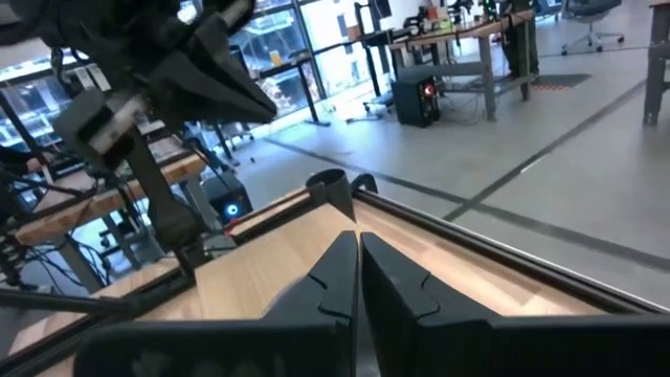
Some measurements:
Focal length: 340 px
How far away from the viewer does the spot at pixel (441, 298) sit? 66 millimeters
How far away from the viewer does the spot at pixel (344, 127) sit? 4566 millimeters
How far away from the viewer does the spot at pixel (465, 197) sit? 2273 millimeters
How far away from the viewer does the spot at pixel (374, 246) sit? 93 millimeters
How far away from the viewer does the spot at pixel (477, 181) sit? 2410 millimeters
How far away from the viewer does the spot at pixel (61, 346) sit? 589 millimeters
